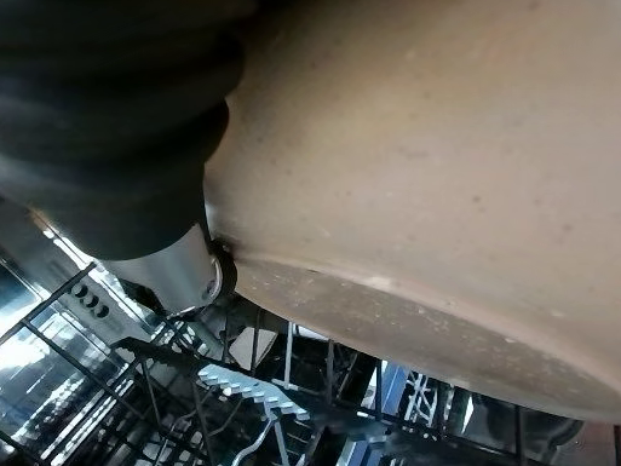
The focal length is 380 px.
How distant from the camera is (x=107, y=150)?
5.9cm

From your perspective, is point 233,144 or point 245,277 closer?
point 233,144

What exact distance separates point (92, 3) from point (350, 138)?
47mm

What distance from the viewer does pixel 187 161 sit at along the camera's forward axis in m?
0.067

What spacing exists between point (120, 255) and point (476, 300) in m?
0.077

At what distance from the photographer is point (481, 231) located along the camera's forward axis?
77mm

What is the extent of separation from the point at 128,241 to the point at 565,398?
0.139 meters

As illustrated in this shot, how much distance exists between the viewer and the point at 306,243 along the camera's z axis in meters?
0.089

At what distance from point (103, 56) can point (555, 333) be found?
9.6 centimetres

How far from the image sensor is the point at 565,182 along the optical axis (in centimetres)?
7.0

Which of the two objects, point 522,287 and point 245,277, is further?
point 245,277

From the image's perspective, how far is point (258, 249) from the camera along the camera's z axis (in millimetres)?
99

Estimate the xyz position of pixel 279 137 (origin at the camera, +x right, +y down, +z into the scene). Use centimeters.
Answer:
(-0.7, -2.0, 7.9)

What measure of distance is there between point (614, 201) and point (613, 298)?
0.070ft

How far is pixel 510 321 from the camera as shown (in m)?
0.083

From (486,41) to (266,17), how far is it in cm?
3.8

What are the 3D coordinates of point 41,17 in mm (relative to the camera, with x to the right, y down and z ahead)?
(-30, -24, 42)

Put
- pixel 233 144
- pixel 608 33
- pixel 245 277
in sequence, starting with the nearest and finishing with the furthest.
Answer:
pixel 608 33
pixel 233 144
pixel 245 277

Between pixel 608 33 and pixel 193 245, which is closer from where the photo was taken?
pixel 608 33

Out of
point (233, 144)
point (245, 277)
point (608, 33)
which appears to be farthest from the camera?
point (245, 277)

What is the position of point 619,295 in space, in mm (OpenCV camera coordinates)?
(60, 12, 77)

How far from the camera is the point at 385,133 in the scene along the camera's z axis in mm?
74

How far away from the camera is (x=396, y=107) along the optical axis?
0.072 meters
